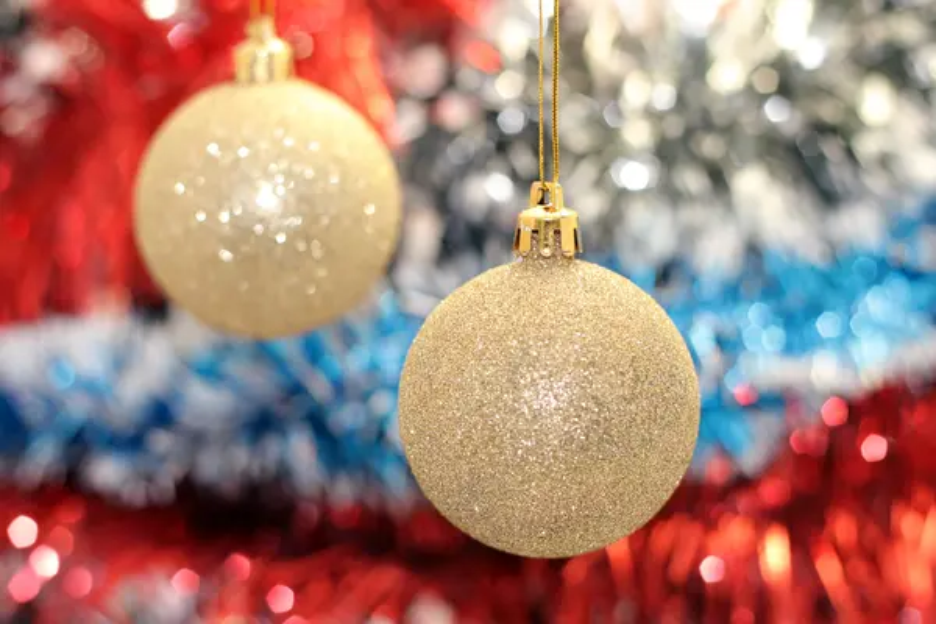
The gold glitter ornament at (549, 400) sits 34.4 cm from the camera.
When the point at (350, 236) and the point at (654, 381) are compared by distance to the camera, the closer is the point at (654, 381).
Looking through the camera, the gold ornament cap at (548, 225) is about 36.6 cm away.
Along the camera's viewing axis, the point at (595, 284) is 35.7 cm out.
The estimated depth of the point at (673, 382) from the camera is 35.7 cm.
